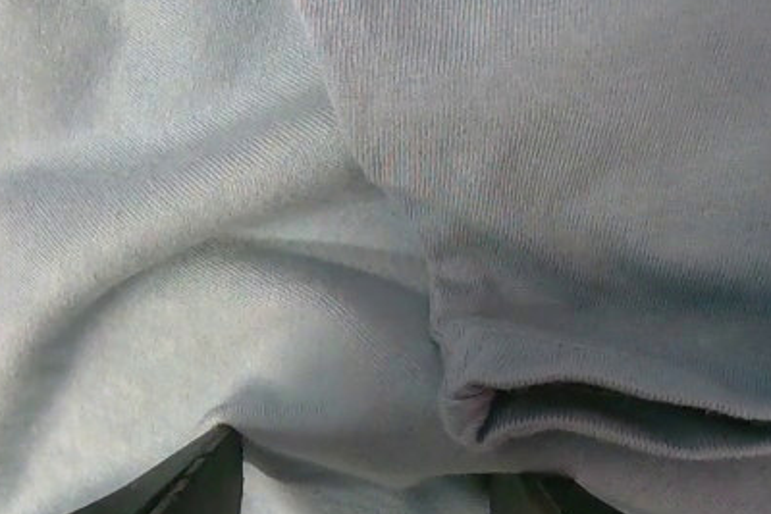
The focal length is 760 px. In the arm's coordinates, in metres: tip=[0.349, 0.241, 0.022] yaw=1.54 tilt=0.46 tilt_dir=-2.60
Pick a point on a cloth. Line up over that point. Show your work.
Cloth: at (594, 185)
Spot straight below the gripper: (362, 444)
Error right in the image ~ 0.037 m
Error up in the image ~ 0.055 m
Image right, in the arm's axes = (cos(yaw), sin(yaw)) = (cos(1.54), sin(1.54)) = (0.031, 1.000)
Image up, in the arm's axes = (-sin(yaw), cos(yaw)) = (-1.000, 0.031)
Move = error right * image right + error up * image up = 0.037 * (0.031, 1.000) + 0.055 * (-1.000, 0.031) = (-0.054, 0.039) m
Target = tip + move = (0.349, 0.241) + (-0.054, 0.039) = (0.295, 0.280) m
Distance to move = sqrt((-0.054)**2 + 0.039**2) = 0.067 m
Lined up before moving (within 0.02 m)? 0.067 >= 0.02, so no
